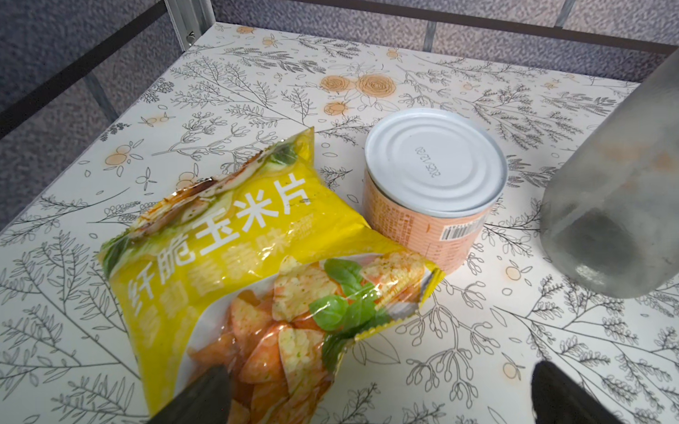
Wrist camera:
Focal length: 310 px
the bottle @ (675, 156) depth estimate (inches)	4.4
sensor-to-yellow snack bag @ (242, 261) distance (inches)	5.5
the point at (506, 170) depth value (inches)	5.9
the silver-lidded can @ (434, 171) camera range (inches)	5.8
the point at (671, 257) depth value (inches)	5.4
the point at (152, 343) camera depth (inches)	5.2
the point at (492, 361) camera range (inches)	6.0
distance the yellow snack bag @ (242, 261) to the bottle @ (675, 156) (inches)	7.4
